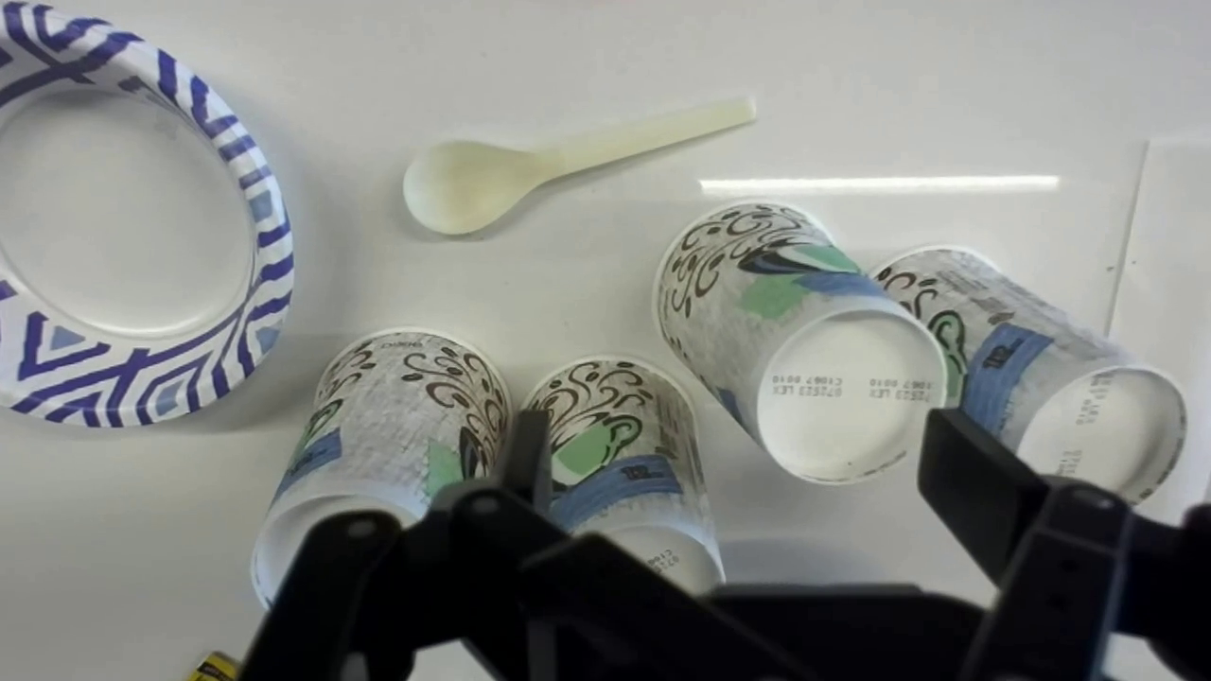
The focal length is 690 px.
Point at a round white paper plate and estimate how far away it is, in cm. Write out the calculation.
Pixel: (270, 218)
Edge pixels: (147, 42), (147, 426)
Apparent size = 426 - 42 = 384 px
Actual size ≈ 14.2 cm
Distance = focal length · actual size / apparent size = 690 · 14.2 / 384 = 25.5 cm
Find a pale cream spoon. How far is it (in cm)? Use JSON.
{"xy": [567, 159], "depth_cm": 28.5}
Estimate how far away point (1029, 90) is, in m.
0.29
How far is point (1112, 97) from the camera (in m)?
0.30
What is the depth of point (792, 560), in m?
0.37
